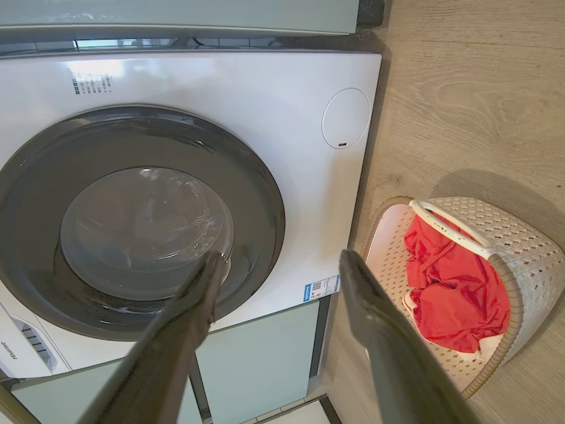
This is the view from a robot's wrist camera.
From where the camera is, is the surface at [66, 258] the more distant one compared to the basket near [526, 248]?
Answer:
yes
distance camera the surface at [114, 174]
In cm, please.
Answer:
about 46.3 cm
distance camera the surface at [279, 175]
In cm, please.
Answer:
about 57.9 cm
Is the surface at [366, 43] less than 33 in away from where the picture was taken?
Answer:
yes
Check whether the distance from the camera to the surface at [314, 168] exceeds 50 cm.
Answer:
yes
